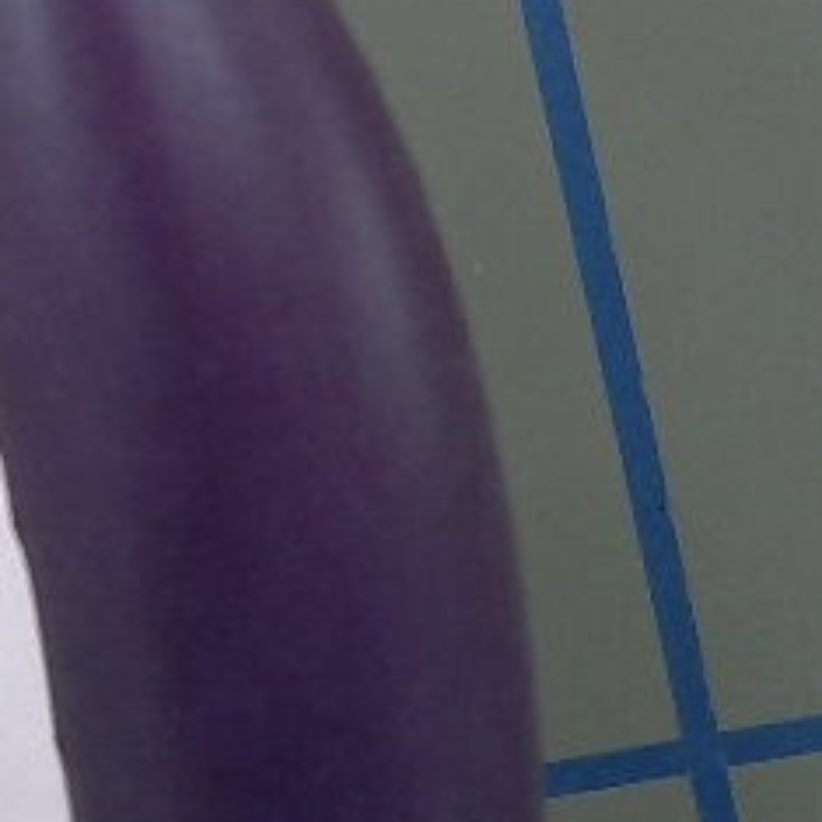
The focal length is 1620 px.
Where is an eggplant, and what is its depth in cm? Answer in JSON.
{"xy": [232, 386], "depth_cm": 11.8}
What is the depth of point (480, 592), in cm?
12.9
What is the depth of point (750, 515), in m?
0.43
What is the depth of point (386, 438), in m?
0.12
